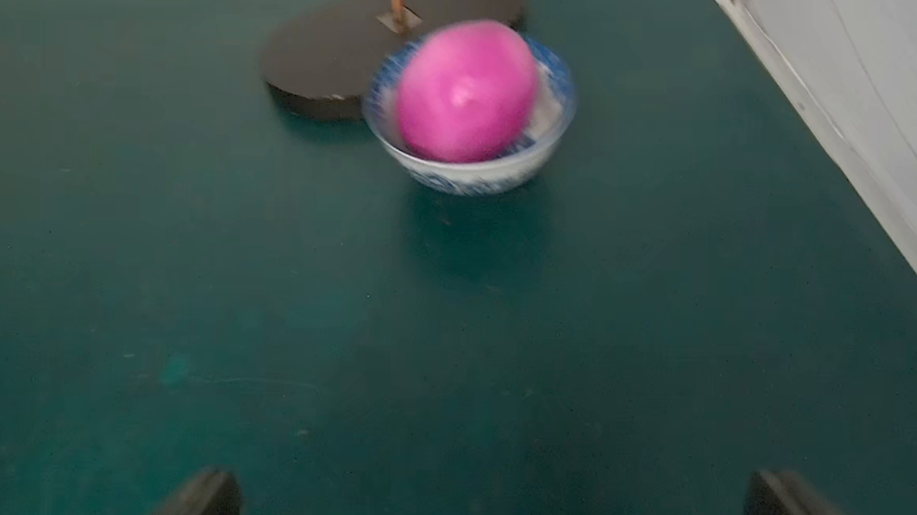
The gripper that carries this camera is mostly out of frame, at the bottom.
how far r the fingers from the small bowl at <471, 171>
In inches, please.
7.7 inches.
how far to strafe and how far to raise or lower to aim at the magenta ball at <463, 93>
In inches, please.
0.4 inches to the left; 0.5 inches up.
camera to the magenta ball at <463, 93> distance pls
In inches, please.
11.0 inches.
